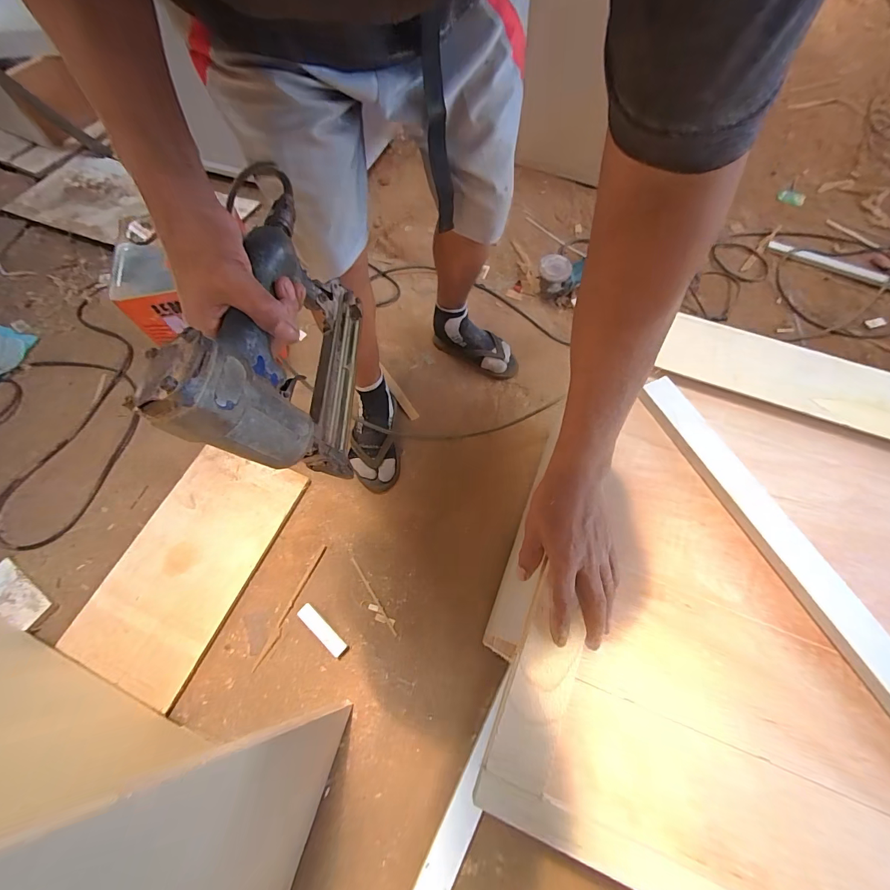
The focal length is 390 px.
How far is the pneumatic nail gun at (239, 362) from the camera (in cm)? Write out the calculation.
Edges: (282, 193), (282, 470)
True span: about 23.3 cm
Span in pixels = 470 - 193 = 277 px
Depth = focal length * true span / span in pixels = 390 * 23.3 / 277 = 32.8 cm
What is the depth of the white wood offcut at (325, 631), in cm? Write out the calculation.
Edges: (301, 607), (343, 655)
True span: about 11.5 cm
Span in pixels = sqrt((343 - 301)^2 + (655 - 607)^2) = 64 px
Depth = focal length * true span / span in pixels = 390 * 11.5 / 64 = 70.1 cm
